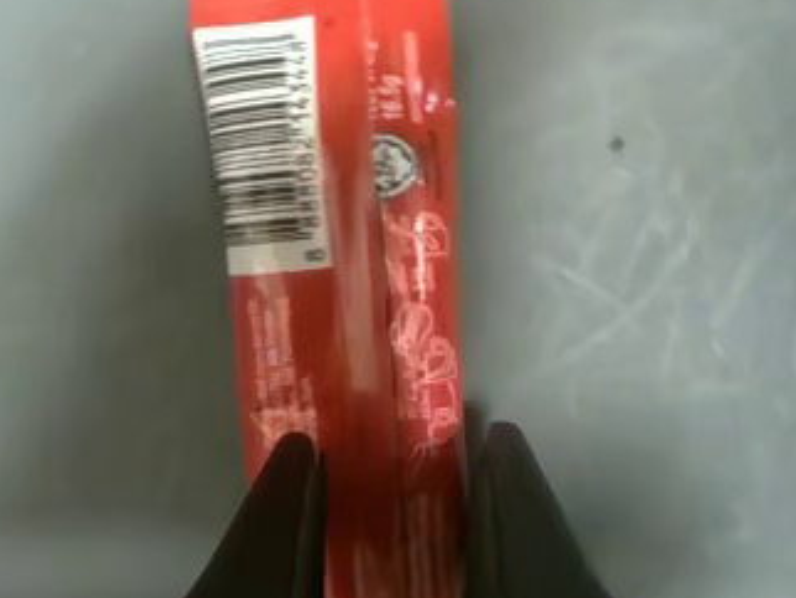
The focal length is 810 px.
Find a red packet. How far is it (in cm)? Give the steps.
Location: (322, 25)
Edge pixels: (232, 300), (454, 279)
Apparent size = sqrt((454 - 232)^2 + (300 - 279)^2) = 223 px
True size ≈ 2.7 cm
Distance from the camera = focal length * true size / apparent size = 810 * 2.7 / 223 = 9.8 cm
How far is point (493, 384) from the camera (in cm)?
10.7
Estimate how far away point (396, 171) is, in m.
0.091
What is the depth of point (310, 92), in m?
0.093
